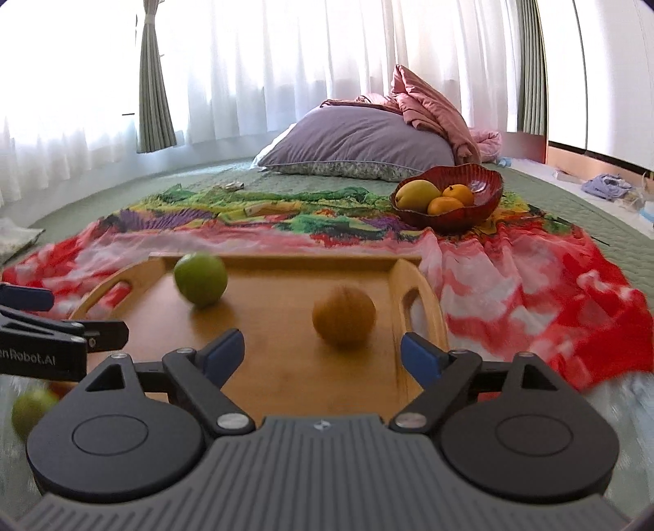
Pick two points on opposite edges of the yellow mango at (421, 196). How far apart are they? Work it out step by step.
Real span: about 7.3 cm
Endpoints: (396, 193), (436, 198)
Span in pixels = sqrt((436 - 396)^2 + (198 - 193)^2) = 40 px
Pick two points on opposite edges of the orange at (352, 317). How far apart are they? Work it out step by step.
Real span: about 5.2 cm
Endpoints: (312, 317), (375, 317)
Span in pixels = 375 - 312 = 63 px
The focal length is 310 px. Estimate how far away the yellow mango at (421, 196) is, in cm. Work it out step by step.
Depth = focal length * real span / span in pixels = 310 * 7.3 / 40 = 56.6 cm
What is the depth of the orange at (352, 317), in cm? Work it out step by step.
Depth = focal length * real span / span in pixels = 310 * 5.2 / 63 = 25.6 cm
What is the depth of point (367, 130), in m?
0.915
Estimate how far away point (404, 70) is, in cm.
100.6
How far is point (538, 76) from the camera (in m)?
1.125
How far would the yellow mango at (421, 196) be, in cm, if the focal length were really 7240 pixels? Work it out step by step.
Depth = focal length * real span / span in pixels = 7240 * 7.3 / 40 = 1321.3 cm
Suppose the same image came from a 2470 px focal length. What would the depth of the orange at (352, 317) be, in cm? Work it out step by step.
Depth = focal length * real span / span in pixels = 2470 * 5.2 / 63 = 203.9 cm
